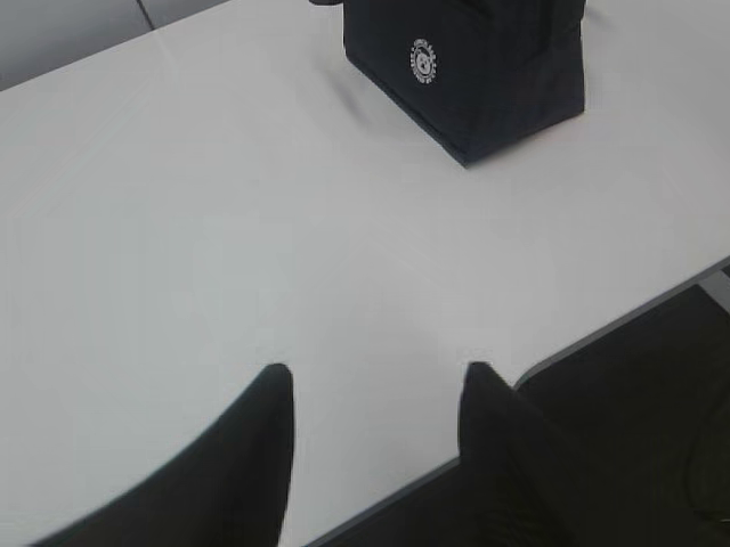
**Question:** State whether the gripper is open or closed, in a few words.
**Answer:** The gripper is open.

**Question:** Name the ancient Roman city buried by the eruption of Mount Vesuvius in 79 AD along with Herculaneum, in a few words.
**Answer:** Pompeii

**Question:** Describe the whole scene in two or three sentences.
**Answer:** A dark fabric bag with a round white emblem stands near the far edge of a smooth white tabletop. Most of the tabletop is bare, and the area beyond its near edge is dark. Two dark, blurry gripper fingers reach in from the bottom of the view.

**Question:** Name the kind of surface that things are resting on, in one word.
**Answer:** Table

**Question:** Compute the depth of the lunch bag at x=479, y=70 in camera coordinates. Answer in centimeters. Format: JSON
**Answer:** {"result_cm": 40.2}

